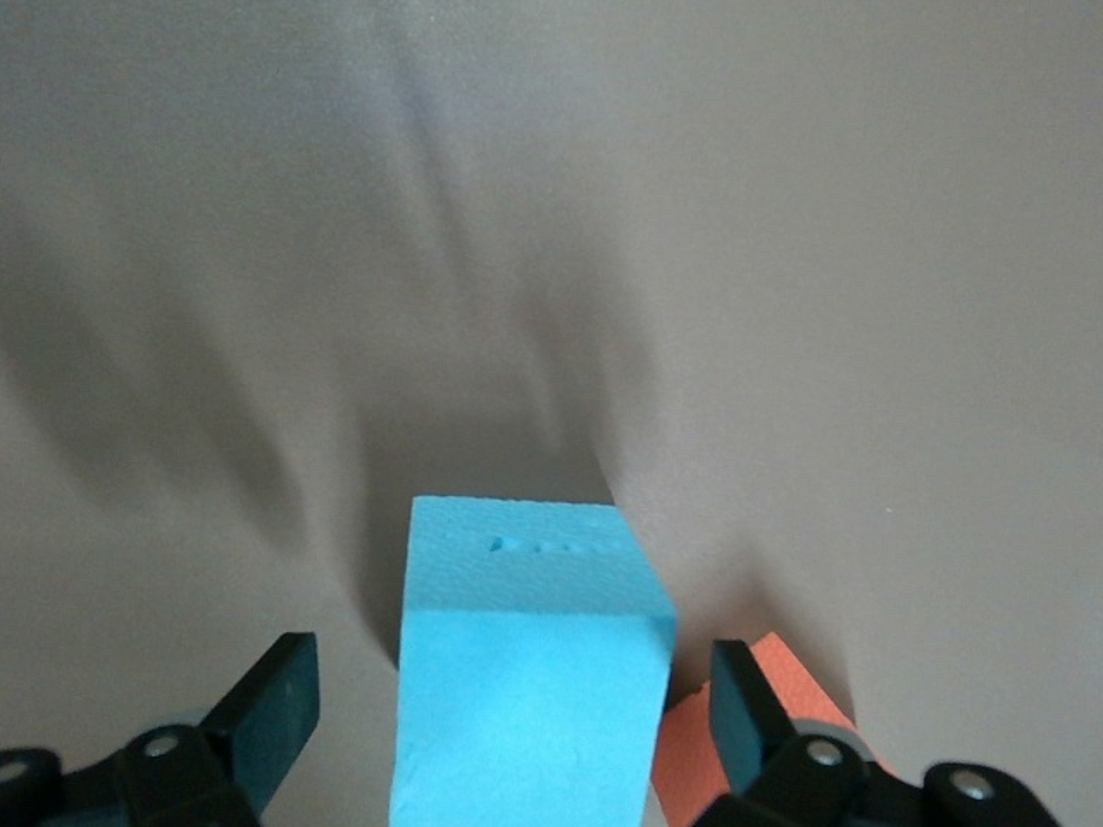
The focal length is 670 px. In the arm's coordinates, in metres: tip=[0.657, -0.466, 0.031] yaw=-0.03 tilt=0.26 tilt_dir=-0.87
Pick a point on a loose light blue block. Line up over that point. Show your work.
Loose light blue block: at (529, 664)
Spot straight below the gripper: (514, 673)
Gap right in the image: about 0.001 m
Gap up in the image: about 0.018 m
Image right, in the arm's axes = (cos(yaw), sin(yaw)) = (cos(-0.03), sin(-0.03)) = (1.000, -0.030)
Image up, in the arm's axes = (-sin(yaw), cos(yaw)) = (0.030, 1.000)
Move = gap right * image right + gap up * image up = 0.001 * (1.000, -0.030) + 0.018 * (0.030, 1.000) = (0.002, 0.018) m
Goal = tip + move = (0.657, -0.466) + (0.002, 0.018) = (0.659, -0.448) m
Distance to move = sqrt(0.002^2 + 0.018^2) = 0.018 m
Lined up before the move (within 0.02 m)? 0.018 < 0.02, so yes
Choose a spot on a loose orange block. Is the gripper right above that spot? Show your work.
Loose orange block: at (688, 758)
Spot straight below the gripper: (514, 673)
Gap right in the image: about 0.054 m
Gap up in the image: about -0.050 m
Image right, in the arm's axes = (cos(yaw), sin(yaw)) = (cos(-0.03), sin(-0.03)) = (1.000, -0.030)
Image up, in the arm's axes = (-sin(yaw), cos(yaw)) = (0.030, 1.000)
Move = gap right * image right + gap up * image up = 0.054 * (1.000, -0.030) + (-0.050) * (0.030, 1.000) = (0.052, -0.052) m
Goal = tip + move = (0.657, -0.466) + (0.052, -0.052) = (0.709, -0.518) m
Distance to move = sqrt(0.052^2 + (-0.052)^2) = 0.074 m
Lined up (within 0.02 m)? 0.074 >= 0.02, so no
